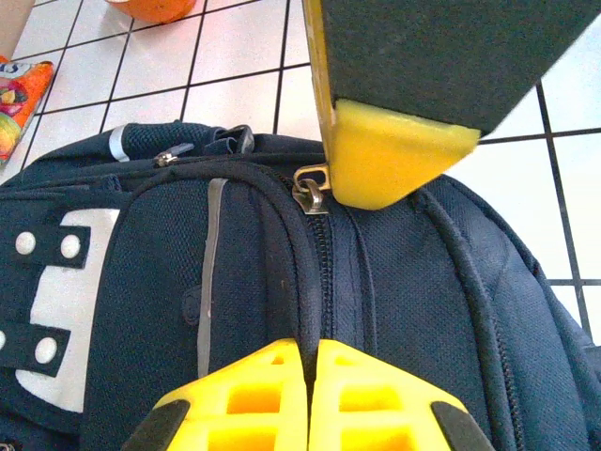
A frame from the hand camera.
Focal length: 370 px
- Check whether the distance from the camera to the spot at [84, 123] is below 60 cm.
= Yes.
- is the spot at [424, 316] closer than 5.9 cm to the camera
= No.
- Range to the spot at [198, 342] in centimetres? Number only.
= 13.7
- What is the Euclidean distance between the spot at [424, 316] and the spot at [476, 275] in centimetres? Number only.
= 2.1
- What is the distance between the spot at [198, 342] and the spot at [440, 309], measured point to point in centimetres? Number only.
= 8.6
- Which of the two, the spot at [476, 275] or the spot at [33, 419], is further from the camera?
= spot at [33, 419]
